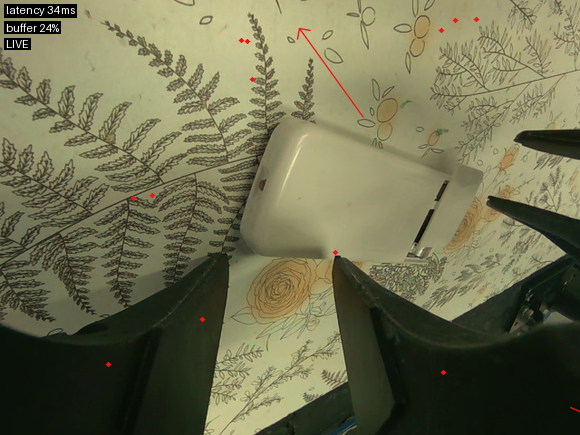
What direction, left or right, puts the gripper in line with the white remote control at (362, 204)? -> right
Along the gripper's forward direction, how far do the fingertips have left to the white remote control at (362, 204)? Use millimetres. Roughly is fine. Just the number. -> 23
